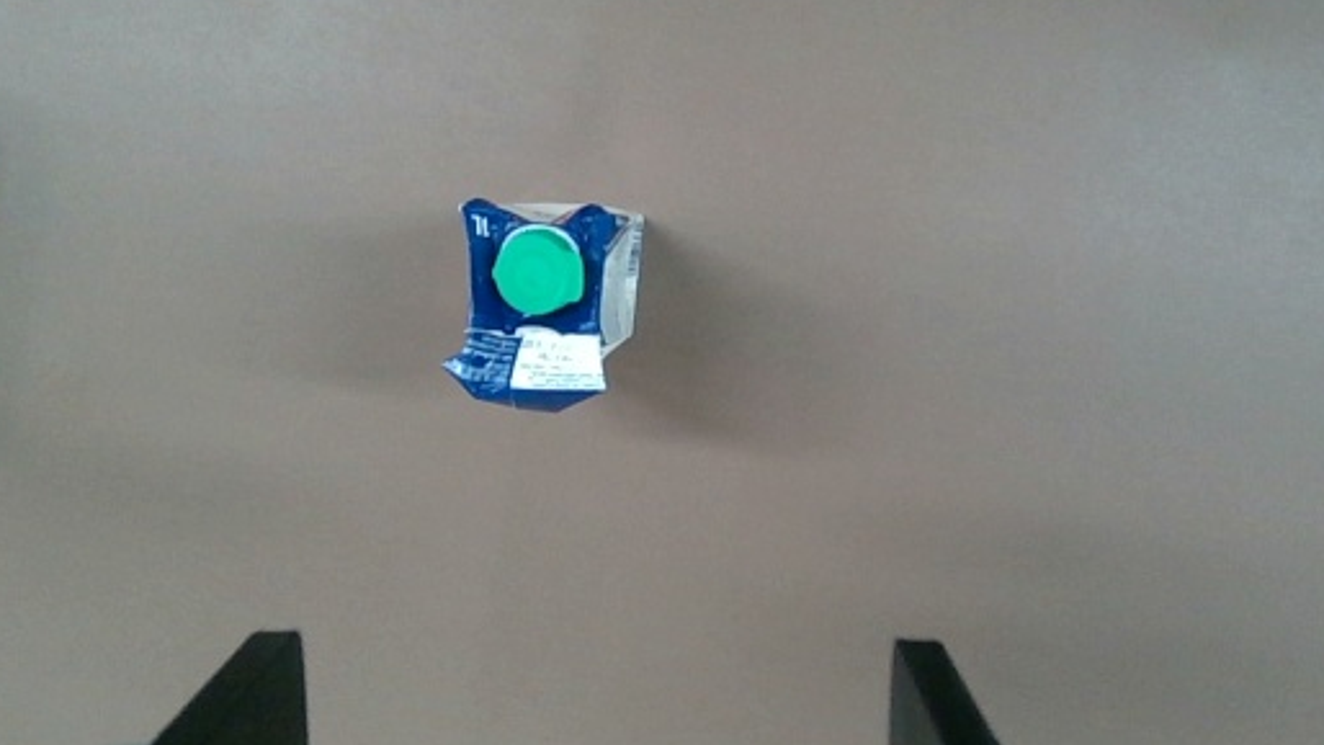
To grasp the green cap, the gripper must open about 3.5 cm.
